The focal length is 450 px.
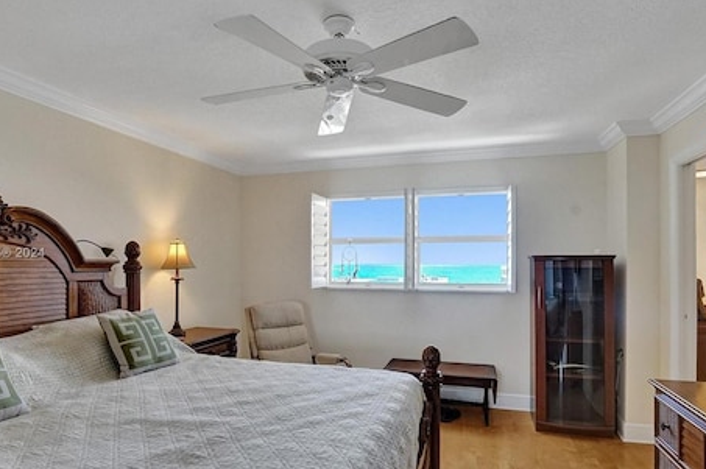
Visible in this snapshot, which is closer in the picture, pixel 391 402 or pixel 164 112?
pixel 391 402

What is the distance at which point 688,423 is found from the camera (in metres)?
1.85

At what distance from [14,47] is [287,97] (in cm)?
143

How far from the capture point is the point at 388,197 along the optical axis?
15.0 ft

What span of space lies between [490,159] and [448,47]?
111 inches

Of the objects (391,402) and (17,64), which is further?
(17,64)

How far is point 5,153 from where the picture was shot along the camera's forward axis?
8.45 ft

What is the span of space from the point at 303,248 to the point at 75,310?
92.5 inches

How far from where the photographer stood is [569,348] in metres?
3.75

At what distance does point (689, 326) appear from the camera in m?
3.19

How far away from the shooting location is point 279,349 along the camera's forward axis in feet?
13.6

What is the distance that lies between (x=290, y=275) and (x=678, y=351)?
3.40 m

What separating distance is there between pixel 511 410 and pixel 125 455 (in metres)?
3.62

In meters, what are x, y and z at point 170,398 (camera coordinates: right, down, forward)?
(-0.84, 0.75, 2.02)

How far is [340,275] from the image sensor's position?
15.7 feet

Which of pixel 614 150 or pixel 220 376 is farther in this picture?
pixel 614 150

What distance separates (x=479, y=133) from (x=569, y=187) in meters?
1.06

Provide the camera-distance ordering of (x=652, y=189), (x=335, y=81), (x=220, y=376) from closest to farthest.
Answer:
1. (x=335, y=81)
2. (x=220, y=376)
3. (x=652, y=189)

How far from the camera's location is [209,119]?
11.1 ft

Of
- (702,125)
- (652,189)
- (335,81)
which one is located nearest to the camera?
(335,81)

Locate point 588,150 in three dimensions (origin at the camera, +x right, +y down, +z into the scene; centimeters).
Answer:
(209, -74, 409)

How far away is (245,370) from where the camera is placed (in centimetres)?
254

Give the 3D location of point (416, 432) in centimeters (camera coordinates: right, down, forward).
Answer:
(30, 94, 210)
